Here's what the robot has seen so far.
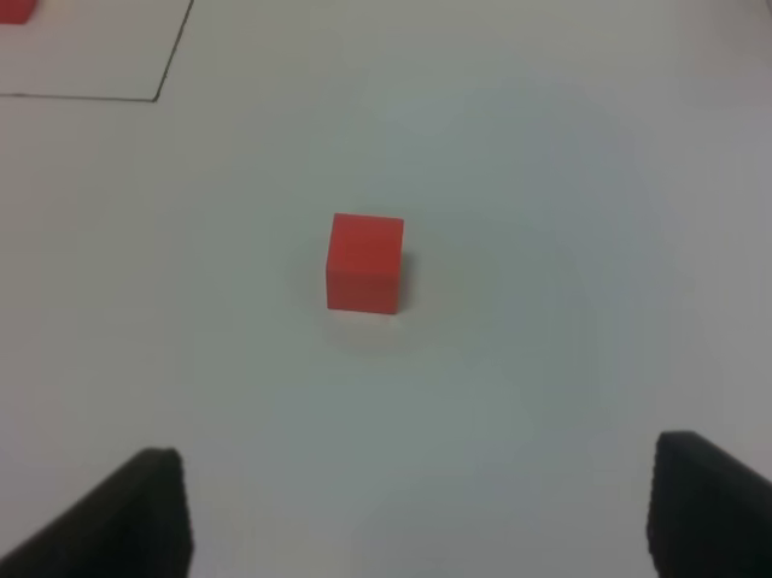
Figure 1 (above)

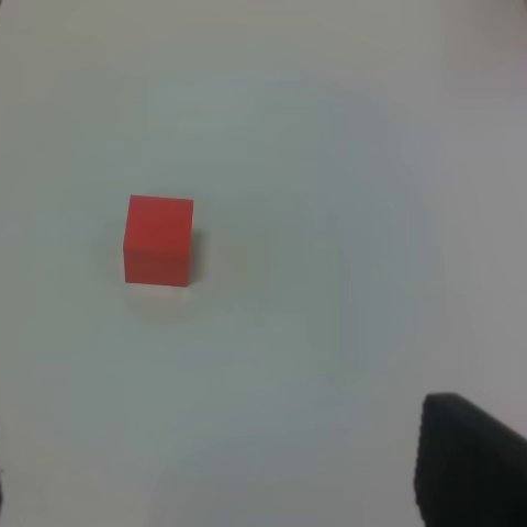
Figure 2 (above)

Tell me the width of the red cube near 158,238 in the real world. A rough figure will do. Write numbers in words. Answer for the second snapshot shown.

four centimetres

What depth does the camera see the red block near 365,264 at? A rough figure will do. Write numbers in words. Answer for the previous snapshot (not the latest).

thirty-nine centimetres

